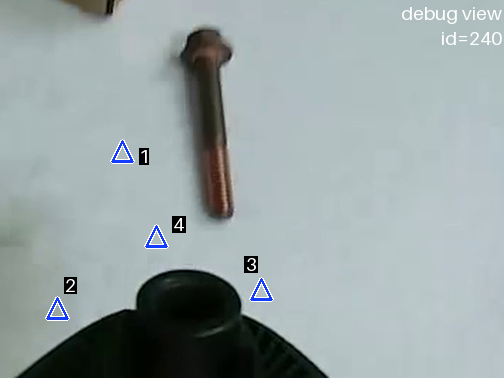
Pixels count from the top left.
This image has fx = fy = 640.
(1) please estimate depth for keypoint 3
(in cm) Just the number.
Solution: 23.6
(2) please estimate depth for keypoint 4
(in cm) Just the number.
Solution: 23.3
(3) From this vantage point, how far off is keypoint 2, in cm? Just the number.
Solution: 21.3
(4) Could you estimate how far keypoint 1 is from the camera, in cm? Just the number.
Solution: 24.5
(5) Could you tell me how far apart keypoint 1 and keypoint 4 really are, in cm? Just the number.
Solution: 3.6
